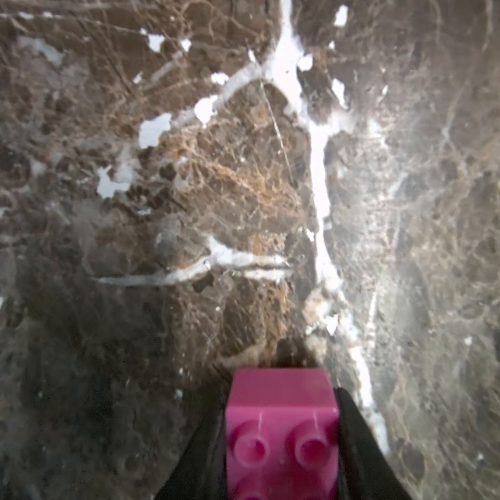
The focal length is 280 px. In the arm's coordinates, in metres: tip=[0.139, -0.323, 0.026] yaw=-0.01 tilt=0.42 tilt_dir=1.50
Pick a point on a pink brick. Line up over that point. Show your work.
Pink brick: pixel (283, 428)
Going straight down, the gripper lands at: (276, 401)
Gap right in the image ≈ 0.002 m
Gap up in the image ≈ 0.002 m
Image right, in the arm's axes = (cos(yaw), sin(yaw)) = (cos(-0.01), sin(-0.01)) = (1.000, -0.010)
Image up, in the arm's axes = (-sin(yaw), cos(yaw)) = (0.010, 1.000)
Move = gap right × image right + gap up × image up = 0.002 × (1.000, -0.010) + 0.002 × (0.010, 1.000) = (0.002, 0.002) m
Goal = tip + move = (0.139, -0.323) + (0.002, 0.002) = (0.141, -0.321) m
Distance to move = √(0.002² + 0.002²) = 0.003 m
Lined up already (within 0.02 m)? 0.003 < 0.02, so yes
